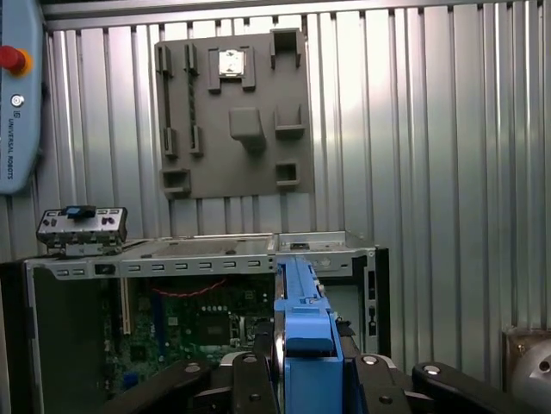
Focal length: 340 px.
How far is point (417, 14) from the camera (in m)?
0.461
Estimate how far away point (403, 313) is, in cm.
47.7
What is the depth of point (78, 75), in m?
0.477
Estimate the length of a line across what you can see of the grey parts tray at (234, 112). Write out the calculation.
Real span ≈ 21.5 cm
Opposite edges: (229, 36), (237, 195)
Apparent span = sqrt((237 - 229)^2 + (195 - 36)^2) = 159 px
